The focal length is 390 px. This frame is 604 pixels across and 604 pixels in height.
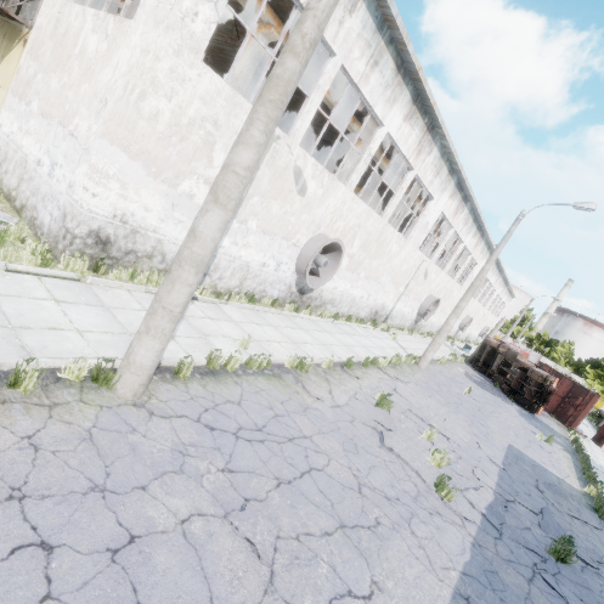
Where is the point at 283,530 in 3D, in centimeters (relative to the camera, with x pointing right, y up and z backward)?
(-24, -292, -501)

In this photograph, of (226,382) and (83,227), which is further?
(83,227)

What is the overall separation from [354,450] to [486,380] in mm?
24683

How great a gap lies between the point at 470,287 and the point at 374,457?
530 inches

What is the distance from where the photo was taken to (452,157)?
1967cm

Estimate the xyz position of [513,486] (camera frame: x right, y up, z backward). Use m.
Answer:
(5.94, -5.20, -11.15)

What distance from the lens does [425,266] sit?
26384 mm

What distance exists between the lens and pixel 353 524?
19.2 ft

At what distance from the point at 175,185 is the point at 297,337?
245 inches

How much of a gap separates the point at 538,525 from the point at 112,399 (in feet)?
33.2

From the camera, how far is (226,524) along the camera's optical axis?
4613 millimetres

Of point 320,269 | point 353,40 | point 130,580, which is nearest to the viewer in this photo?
point 130,580

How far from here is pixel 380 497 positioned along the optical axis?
22.8 ft

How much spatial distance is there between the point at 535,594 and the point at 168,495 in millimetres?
6556

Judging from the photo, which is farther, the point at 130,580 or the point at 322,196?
the point at 322,196

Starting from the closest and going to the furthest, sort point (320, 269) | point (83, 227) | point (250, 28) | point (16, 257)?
point (16, 257), point (83, 227), point (250, 28), point (320, 269)

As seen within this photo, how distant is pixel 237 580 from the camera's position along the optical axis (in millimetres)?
4047

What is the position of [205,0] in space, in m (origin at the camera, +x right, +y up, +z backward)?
(-1.97, 6.17, -7.84)

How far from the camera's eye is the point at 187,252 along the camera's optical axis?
524cm

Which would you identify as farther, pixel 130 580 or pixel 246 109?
pixel 246 109

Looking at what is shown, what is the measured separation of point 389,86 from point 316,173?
160 inches

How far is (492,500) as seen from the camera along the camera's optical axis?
9311 mm

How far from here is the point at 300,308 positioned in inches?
677
